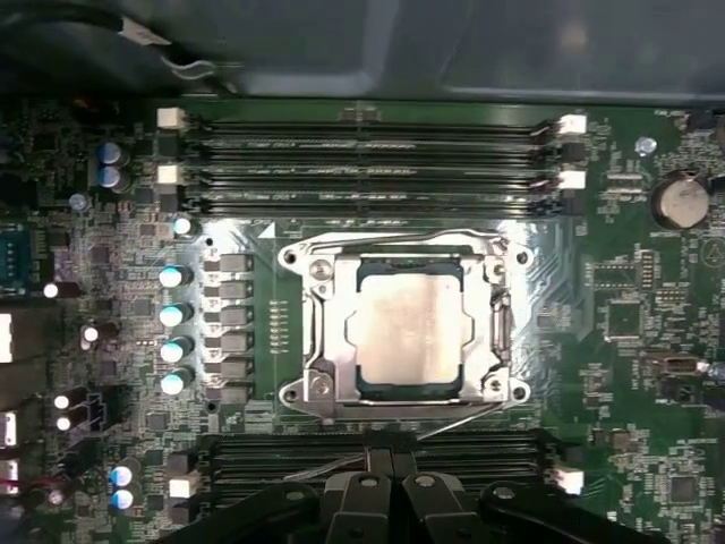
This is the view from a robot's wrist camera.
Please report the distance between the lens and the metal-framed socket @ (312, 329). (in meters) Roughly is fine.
0.18
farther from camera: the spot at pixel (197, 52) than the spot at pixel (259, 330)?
No
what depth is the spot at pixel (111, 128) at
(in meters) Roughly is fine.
0.18
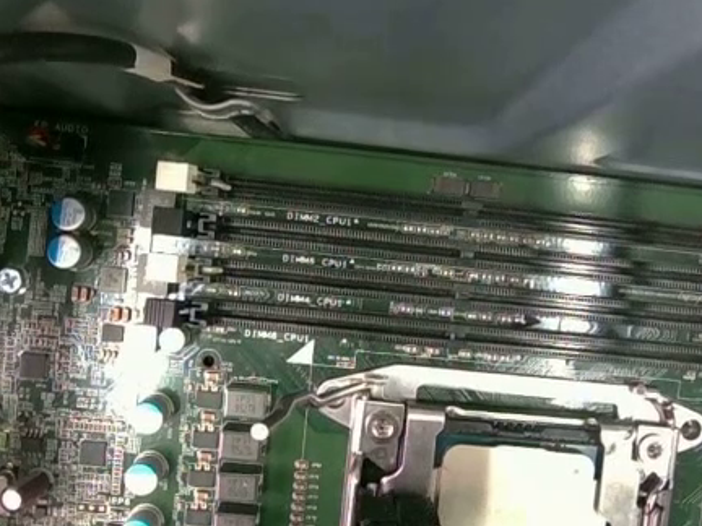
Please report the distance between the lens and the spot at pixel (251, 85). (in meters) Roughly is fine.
0.13
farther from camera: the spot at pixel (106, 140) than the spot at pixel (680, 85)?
Yes
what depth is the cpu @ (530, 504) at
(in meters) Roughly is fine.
0.16
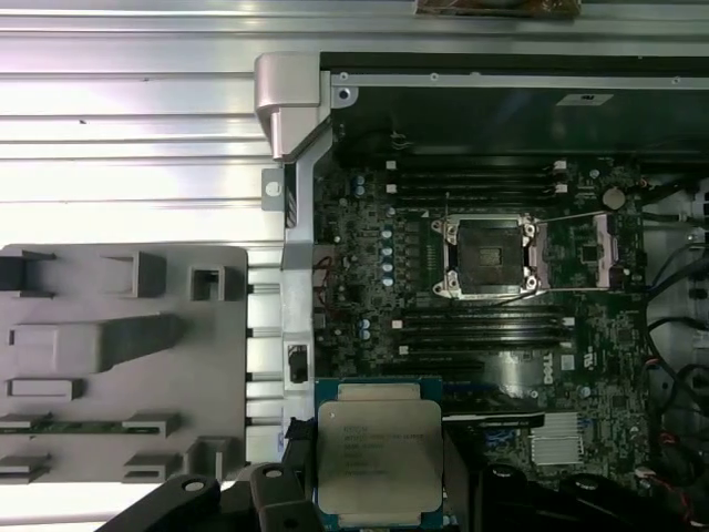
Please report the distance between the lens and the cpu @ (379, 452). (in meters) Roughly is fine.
0.14
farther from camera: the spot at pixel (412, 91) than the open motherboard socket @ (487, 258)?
No
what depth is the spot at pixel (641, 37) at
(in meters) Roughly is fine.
0.42
